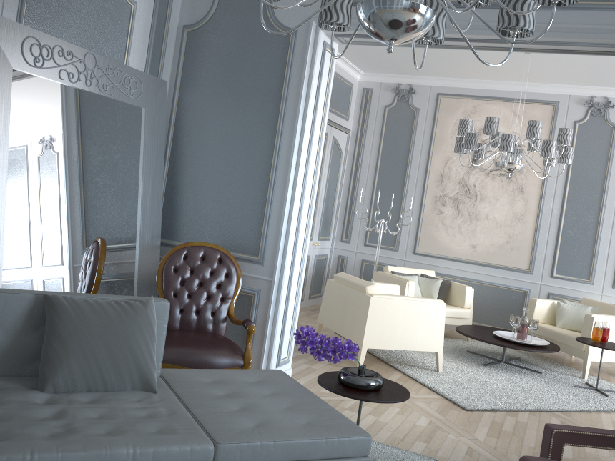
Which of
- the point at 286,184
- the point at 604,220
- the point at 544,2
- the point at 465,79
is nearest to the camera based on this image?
the point at 544,2

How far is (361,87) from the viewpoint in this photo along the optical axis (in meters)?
7.45

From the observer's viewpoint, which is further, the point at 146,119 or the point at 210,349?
the point at 146,119

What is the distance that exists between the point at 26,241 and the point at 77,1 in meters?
1.29

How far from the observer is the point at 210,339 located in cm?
352

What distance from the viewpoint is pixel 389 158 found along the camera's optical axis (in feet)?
24.0

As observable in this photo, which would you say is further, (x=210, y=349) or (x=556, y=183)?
(x=556, y=183)

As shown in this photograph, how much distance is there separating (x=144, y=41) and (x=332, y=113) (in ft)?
10.9

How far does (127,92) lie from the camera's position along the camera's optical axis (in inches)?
144

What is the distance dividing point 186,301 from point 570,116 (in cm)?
478

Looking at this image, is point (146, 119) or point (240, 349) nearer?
point (240, 349)

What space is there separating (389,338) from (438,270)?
2549 millimetres

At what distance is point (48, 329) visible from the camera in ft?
7.56

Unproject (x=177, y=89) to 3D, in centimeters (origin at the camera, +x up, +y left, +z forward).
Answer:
(92, 85, 411)

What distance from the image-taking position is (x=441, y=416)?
3.85m

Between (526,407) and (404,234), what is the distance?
10.5 feet

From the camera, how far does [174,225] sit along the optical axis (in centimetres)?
411

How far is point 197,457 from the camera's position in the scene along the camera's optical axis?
198 centimetres

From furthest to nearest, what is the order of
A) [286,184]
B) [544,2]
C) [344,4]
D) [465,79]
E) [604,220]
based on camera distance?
[465,79] > [604,220] > [286,184] > [344,4] > [544,2]

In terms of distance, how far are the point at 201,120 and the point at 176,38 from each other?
0.59 m

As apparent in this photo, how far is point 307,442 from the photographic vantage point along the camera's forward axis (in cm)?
216

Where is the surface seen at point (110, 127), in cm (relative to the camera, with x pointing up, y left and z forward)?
(58, 111, 357)

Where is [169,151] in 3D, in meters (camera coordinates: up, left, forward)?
(0.51, 0.90, 4.13)
